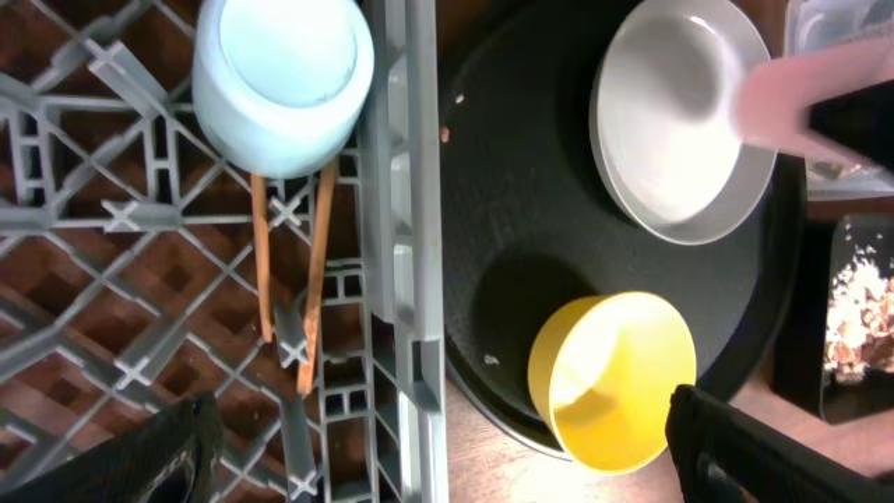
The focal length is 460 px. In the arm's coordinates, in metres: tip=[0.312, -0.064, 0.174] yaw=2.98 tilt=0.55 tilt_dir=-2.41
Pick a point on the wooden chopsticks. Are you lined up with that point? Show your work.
Wooden chopsticks: pixel (316, 268)
Spot straight below the gripper: (336, 299)
Error right in the picture ≈ -0.011 m
Error up in the picture ≈ 0.018 m
Picture right, in the arm's axes = (cos(yaw), sin(yaw)) = (cos(2.98), sin(2.98)) = (-0.987, 0.161)
Picture up, in the arm's axes = (-sin(yaw), cos(yaw)) = (-0.161, -0.987)
Move = error right × picture right + error up × picture up = -0.011 × (-0.987, 0.161) + 0.018 × (-0.161, -0.987) = (0.008, -0.020) m
New position = tip + move = (0.312, -0.064) + (0.008, -0.020) = (0.320, -0.084) m
Length of the move = √(0.008² + (-0.020)²) = 0.022 m
Lined up (within 0.02 m)? 0.022 ≥ 0.02, so no
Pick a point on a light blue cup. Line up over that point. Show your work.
Light blue cup: pixel (284, 77)
Spot straight below the gripper: (336, 299)
Error right in the picture ≈ -0.030 m
Error up in the picture ≈ 0.089 m
Picture right, in the arm's axes = (cos(yaw), sin(yaw)) = (cos(2.98), sin(2.98)) = (-0.987, 0.161)
Picture up, in the arm's axes = (-sin(yaw), cos(yaw)) = (-0.161, -0.987)
Move = error right × picture right + error up × picture up = -0.030 × (-0.987, 0.161) + 0.089 × (-0.161, -0.987) = (0.015, -0.093) m
New position = tip + move = (0.312, -0.064) + (0.015, -0.093) = (0.327, -0.157) m
Length of the move = √(0.015² + (-0.093)²) = 0.094 m
Lined up before the move (within 0.02 m)? 0.094 ≥ 0.02, so no
